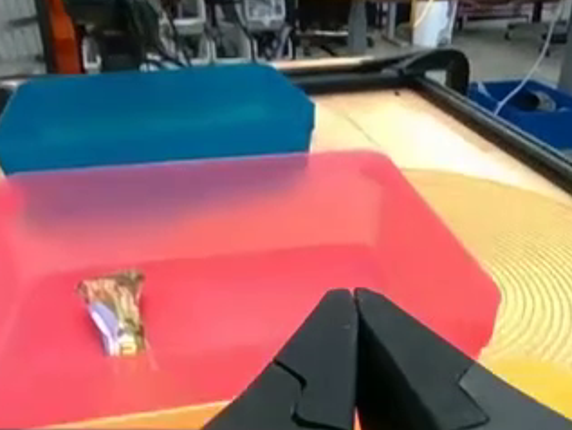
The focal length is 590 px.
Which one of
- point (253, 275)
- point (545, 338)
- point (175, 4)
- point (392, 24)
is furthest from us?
point (392, 24)

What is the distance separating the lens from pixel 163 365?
21.5 cm

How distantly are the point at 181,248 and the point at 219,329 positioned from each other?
0.09 m

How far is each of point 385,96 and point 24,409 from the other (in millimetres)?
596

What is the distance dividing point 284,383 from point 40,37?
108.66 inches

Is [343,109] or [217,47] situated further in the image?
[217,47]

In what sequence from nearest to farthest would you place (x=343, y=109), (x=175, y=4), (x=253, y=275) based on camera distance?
(x=253, y=275) → (x=343, y=109) → (x=175, y=4)

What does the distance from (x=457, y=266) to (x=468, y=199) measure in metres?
0.20

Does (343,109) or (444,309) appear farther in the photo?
(343,109)

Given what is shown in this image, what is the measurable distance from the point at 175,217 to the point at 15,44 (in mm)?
2532

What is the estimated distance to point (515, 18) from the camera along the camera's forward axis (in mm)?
3971

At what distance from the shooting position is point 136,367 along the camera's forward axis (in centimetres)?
21.3

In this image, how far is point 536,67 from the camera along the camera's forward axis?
122.24 inches

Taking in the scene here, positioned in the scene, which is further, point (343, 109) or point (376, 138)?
point (343, 109)

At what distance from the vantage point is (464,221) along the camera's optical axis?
43.7 cm

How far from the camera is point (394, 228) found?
0.37 meters

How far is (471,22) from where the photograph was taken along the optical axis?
398.3 centimetres

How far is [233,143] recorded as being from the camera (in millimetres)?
463

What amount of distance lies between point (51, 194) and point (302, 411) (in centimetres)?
34.1

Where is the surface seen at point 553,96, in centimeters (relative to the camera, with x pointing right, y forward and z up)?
(127.0, 273.1, 56.1)

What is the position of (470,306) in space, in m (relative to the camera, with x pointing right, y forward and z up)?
(0.083, 0.262, -0.041)

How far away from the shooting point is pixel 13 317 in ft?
1.12

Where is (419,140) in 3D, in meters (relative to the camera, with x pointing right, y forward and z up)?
(0.138, 0.596, 0.077)
